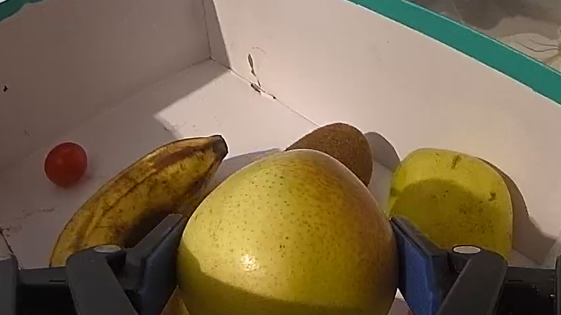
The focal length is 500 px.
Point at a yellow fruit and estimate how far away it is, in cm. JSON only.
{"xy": [454, 204], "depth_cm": 20.4}
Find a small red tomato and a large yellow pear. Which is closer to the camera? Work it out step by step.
Small red tomato: pixel (65, 162), depth ≈ 27.6 cm
Large yellow pear: pixel (286, 258), depth ≈ 9.9 cm
Compare the depths: 9.9 < 27.6
Answer: large yellow pear
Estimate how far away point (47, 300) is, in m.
0.081
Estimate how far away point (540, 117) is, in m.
0.197
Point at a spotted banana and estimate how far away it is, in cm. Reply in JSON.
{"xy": [139, 191], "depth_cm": 23.6}
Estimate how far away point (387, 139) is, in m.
0.281
